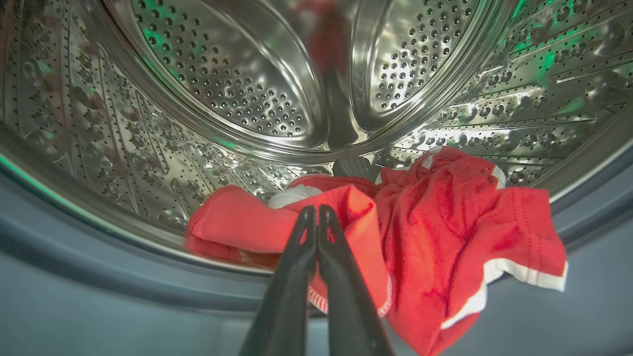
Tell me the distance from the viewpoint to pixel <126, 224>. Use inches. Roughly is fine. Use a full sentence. Pixel <126, 224> lies at roughly 6 inches from the camera.
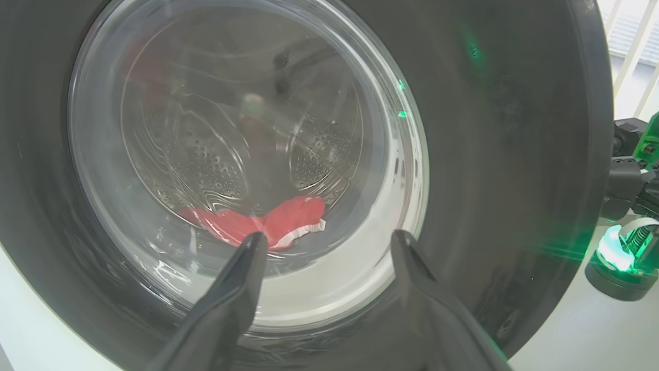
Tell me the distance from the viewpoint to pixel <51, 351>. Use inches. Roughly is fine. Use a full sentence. Pixel <51, 351> lies at roughly 15 inches from the camera.
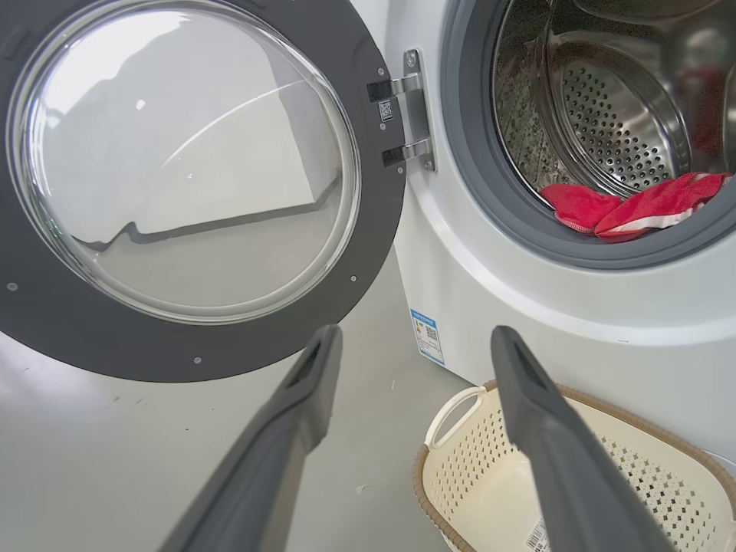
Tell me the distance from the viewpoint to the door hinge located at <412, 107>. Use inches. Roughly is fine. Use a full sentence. The door hinge located at <412, 107> lies at roughly 18 inches from the camera.
